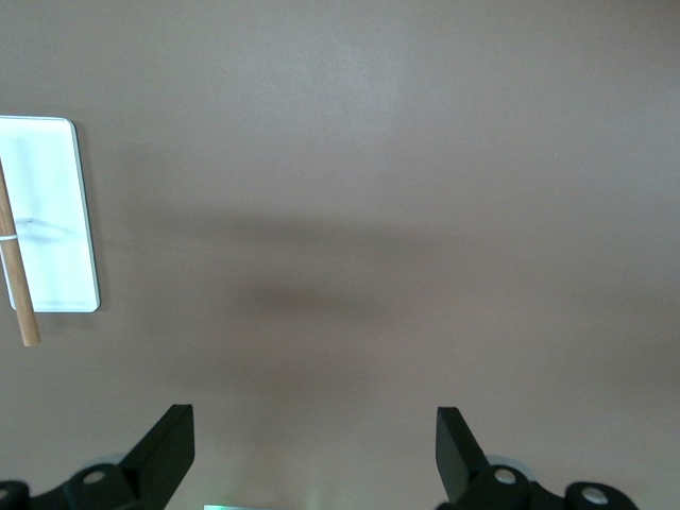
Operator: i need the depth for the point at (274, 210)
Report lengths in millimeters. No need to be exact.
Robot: 524
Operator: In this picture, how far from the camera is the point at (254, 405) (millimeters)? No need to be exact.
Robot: 606
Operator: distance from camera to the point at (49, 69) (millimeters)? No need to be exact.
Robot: 463
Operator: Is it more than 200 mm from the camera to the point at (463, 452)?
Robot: no
